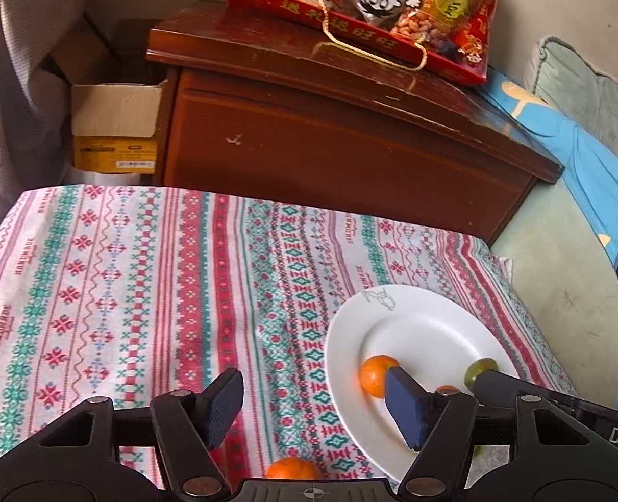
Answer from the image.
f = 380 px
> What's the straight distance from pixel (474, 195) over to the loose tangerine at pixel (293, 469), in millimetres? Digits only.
383
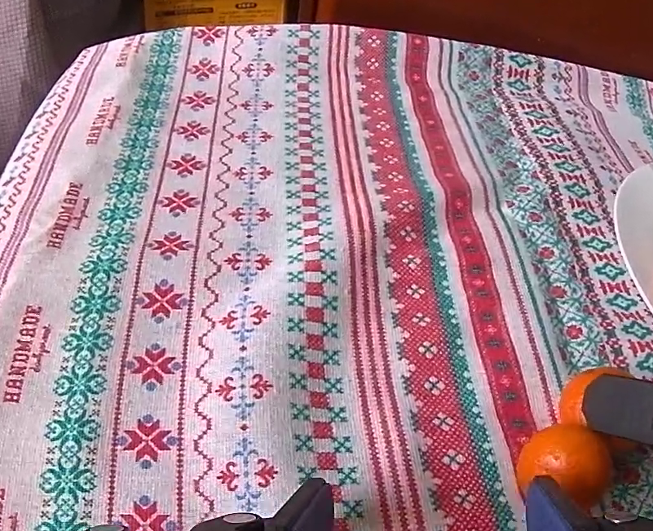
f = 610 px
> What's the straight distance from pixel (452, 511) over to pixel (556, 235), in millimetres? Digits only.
147
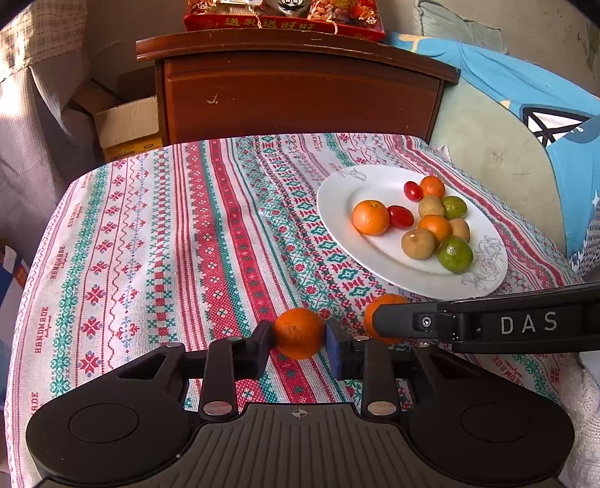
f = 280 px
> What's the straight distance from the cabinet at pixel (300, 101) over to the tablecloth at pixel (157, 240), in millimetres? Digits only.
267
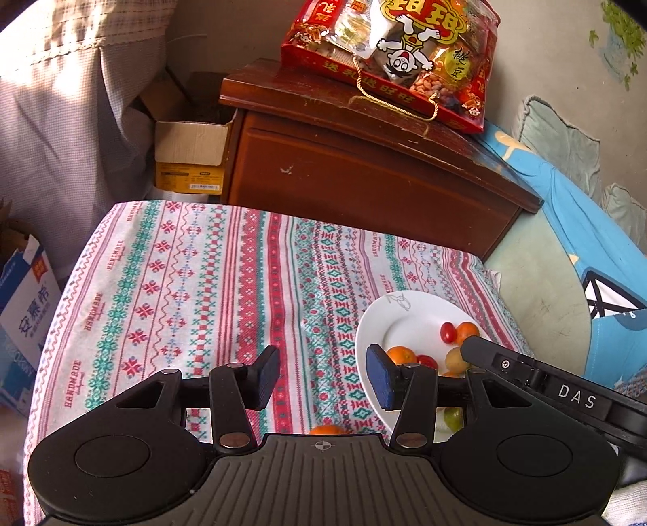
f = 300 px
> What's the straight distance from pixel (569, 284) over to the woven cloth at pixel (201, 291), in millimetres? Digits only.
475
